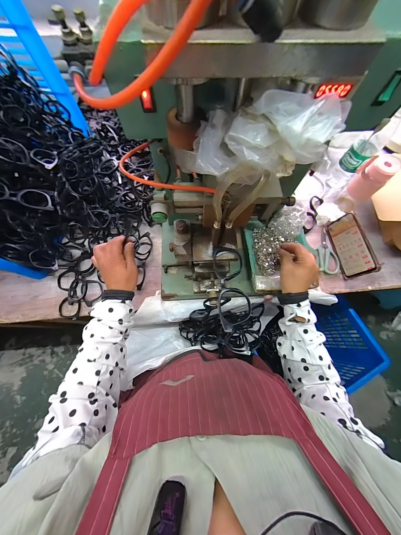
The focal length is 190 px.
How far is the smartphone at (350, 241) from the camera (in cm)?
48.7
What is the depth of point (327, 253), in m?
0.517
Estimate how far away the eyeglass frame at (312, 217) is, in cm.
55.8
